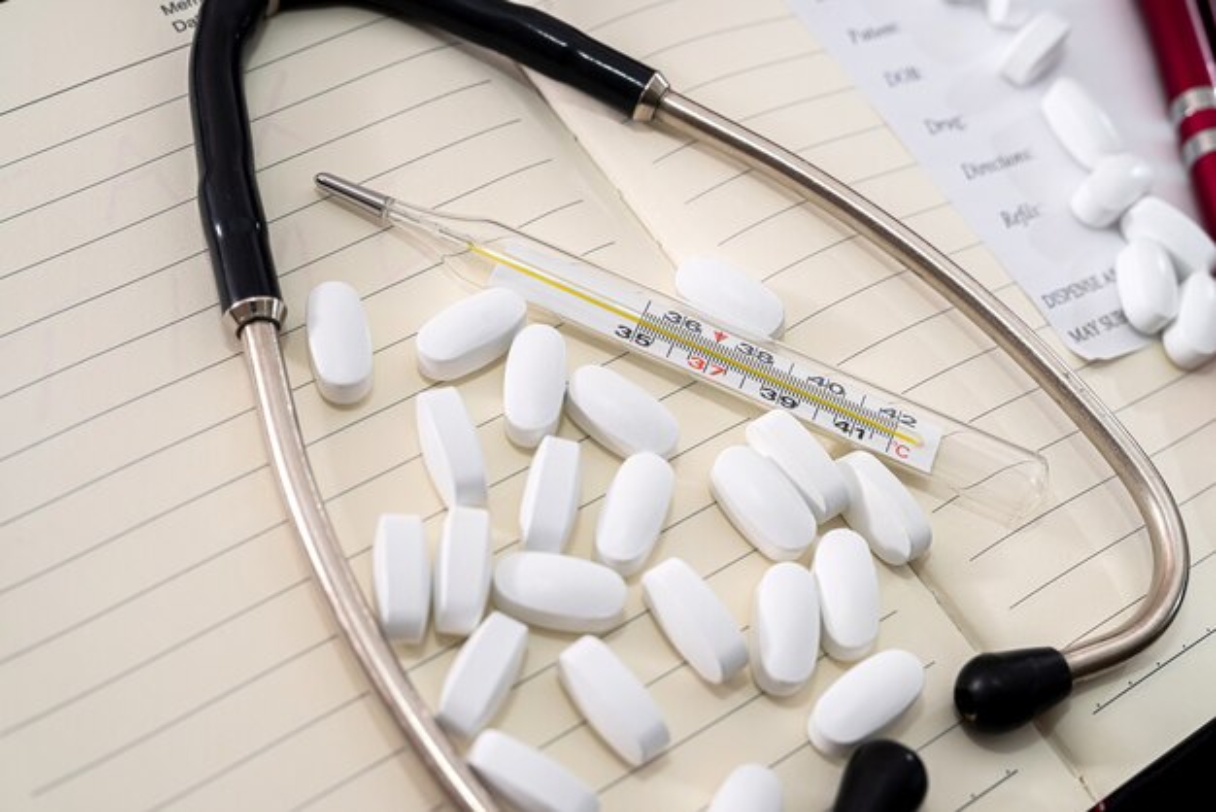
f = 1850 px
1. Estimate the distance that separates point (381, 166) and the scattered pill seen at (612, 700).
0.094m
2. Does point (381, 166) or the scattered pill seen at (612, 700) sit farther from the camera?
point (381, 166)
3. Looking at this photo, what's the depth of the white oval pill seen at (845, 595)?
0.260m
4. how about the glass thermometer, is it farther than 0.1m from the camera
yes
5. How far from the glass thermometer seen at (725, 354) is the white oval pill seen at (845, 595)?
0.042m
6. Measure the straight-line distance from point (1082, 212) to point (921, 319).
0.041m
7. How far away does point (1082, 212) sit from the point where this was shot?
0.311m
